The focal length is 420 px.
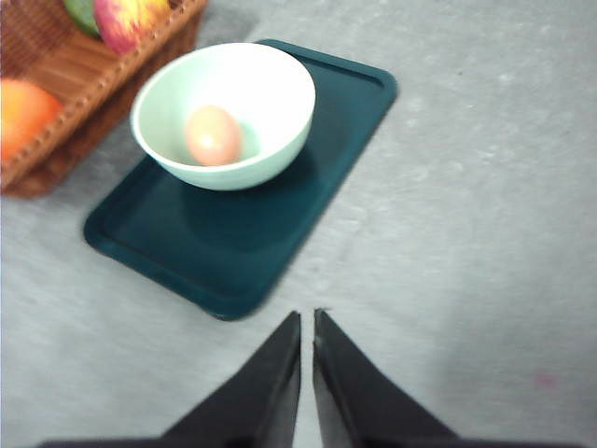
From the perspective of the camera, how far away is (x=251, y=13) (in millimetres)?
473

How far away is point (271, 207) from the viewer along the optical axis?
1.079 ft

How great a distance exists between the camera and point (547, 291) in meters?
0.283

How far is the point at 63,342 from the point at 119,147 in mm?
175

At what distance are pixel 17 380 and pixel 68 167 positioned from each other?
0.171 meters

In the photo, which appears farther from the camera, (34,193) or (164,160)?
(34,193)

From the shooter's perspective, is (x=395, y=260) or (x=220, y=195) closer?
(x=395, y=260)

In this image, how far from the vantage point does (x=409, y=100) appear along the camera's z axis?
385 mm

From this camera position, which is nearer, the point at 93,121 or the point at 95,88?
the point at 95,88

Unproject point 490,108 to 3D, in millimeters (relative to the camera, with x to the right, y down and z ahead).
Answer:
(161, -100, 373)

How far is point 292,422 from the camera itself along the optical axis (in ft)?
0.327

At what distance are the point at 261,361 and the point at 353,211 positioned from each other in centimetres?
24.2

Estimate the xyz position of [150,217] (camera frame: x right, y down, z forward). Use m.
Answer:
(-0.123, -0.005, 0.333)

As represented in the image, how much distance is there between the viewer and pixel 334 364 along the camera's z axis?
91mm

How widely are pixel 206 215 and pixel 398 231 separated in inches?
5.84

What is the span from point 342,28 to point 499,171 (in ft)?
0.752

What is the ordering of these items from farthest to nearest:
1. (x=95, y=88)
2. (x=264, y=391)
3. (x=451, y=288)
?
(x=95, y=88) > (x=451, y=288) > (x=264, y=391)

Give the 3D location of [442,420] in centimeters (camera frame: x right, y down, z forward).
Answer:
(7.9, 11.5, 24.7)

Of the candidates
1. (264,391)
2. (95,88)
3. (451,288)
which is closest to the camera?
(264,391)

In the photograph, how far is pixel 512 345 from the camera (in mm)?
266

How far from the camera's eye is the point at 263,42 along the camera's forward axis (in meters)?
0.440

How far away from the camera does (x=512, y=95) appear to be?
0.379 m

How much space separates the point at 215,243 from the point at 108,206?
0.097 m
